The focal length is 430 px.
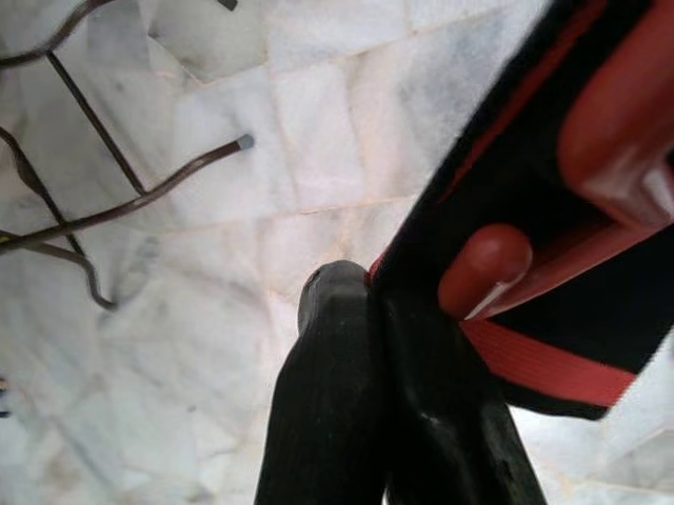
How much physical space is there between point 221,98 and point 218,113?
30 mm

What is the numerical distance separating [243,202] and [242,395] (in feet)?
1.40

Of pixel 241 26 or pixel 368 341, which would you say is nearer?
pixel 368 341

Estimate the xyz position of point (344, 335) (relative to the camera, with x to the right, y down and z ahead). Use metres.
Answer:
(0.000, 0.012, 0.064)

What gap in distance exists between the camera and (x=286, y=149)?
828 millimetres

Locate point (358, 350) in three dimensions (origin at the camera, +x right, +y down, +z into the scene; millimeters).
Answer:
(2, 14, 61)

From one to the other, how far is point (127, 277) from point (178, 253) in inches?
8.04

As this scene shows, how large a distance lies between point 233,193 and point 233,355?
35.8 centimetres

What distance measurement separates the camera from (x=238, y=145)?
0.84 metres

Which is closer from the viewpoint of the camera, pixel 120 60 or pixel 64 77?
pixel 64 77

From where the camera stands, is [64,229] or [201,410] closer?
[64,229]

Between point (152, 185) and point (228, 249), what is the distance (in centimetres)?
26.4

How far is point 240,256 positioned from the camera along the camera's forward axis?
91.2 centimetres

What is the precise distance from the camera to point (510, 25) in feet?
2.04

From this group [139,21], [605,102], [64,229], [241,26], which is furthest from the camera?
[139,21]

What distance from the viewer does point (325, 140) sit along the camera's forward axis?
2.581 feet

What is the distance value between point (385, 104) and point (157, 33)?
574 mm

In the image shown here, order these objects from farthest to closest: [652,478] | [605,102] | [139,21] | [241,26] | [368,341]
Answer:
[139,21], [241,26], [652,478], [605,102], [368,341]

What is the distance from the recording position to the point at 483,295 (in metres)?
0.07

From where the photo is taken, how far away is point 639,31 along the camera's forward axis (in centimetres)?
9.7

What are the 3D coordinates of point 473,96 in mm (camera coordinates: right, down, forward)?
(200, -239, 657)

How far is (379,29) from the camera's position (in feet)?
2.34

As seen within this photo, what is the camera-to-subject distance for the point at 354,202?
0.78 meters
